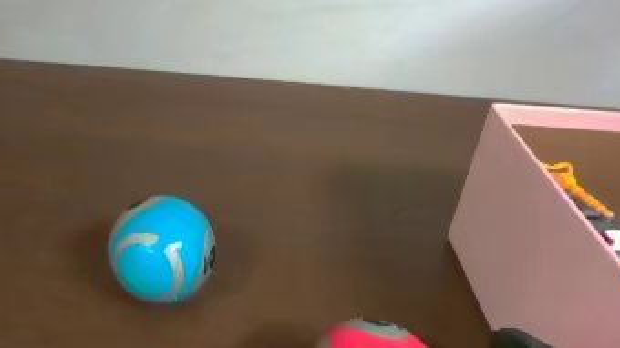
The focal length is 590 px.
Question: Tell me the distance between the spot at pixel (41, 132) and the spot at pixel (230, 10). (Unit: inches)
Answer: ~9.1 inches

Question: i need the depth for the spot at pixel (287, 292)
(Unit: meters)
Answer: ~0.363 meters

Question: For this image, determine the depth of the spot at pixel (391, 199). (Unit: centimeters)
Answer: ~46.7 centimeters

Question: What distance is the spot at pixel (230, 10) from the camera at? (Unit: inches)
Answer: ~23.5 inches

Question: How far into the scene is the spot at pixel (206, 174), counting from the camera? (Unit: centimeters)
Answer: ~46.4 centimeters

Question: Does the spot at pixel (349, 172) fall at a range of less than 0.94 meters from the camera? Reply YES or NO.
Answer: YES

